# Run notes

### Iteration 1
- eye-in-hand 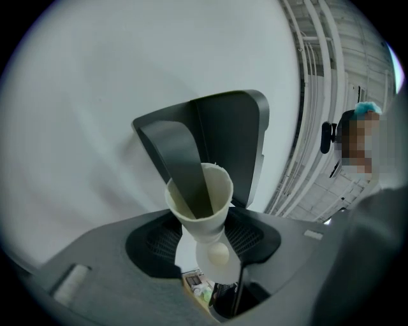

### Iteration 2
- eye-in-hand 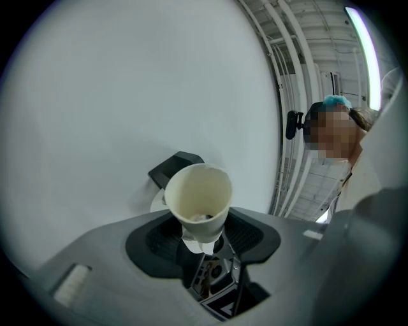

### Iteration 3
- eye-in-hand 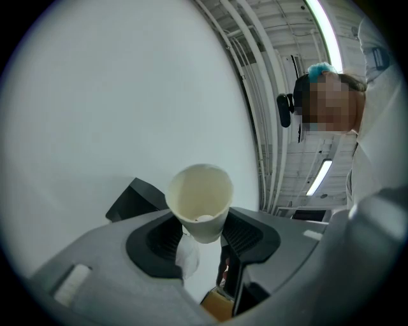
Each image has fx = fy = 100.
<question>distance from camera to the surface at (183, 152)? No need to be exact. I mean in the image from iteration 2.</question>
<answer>about 23 centimetres</answer>
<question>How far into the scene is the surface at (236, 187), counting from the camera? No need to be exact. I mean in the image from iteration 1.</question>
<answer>about 14 centimetres</answer>
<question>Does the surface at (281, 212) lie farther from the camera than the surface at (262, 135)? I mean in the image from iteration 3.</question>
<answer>yes</answer>
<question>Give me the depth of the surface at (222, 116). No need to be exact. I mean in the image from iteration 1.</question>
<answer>about 10 centimetres</answer>
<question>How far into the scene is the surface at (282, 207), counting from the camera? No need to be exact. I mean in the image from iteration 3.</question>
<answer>about 291 centimetres</answer>
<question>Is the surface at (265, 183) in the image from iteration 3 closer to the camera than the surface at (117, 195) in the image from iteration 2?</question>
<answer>no</answer>
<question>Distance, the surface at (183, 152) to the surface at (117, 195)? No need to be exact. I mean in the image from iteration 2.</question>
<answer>about 18 centimetres</answer>
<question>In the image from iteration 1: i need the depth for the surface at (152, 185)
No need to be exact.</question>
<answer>about 14 centimetres</answer>
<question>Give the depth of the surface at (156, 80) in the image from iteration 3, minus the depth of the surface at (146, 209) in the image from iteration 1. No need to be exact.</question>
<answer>6 centimetres</answer>
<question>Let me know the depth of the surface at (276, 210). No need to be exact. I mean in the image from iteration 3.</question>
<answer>about 308 centimetres</answer>
